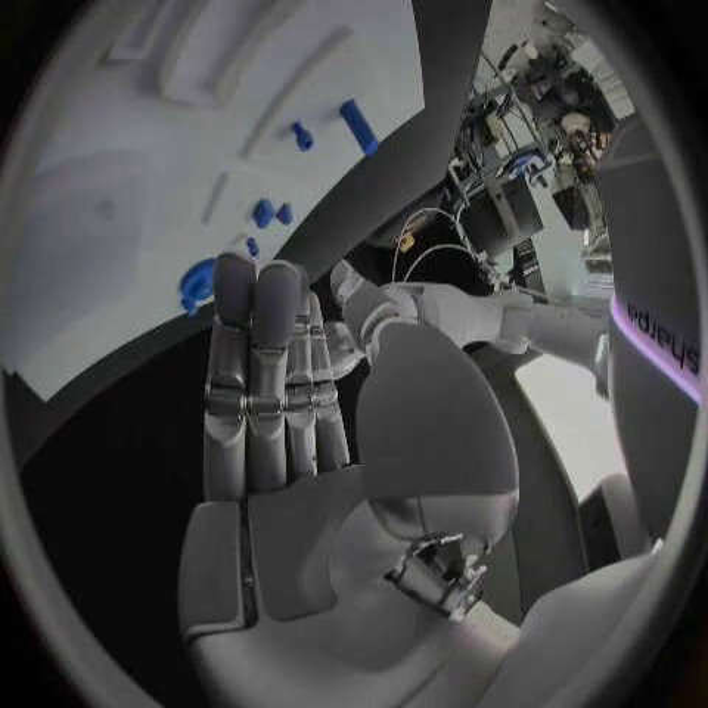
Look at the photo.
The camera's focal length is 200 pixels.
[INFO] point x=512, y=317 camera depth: 33.1 cm
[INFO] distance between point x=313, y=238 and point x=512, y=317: 44.9 cm
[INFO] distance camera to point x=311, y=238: 39.7 cm
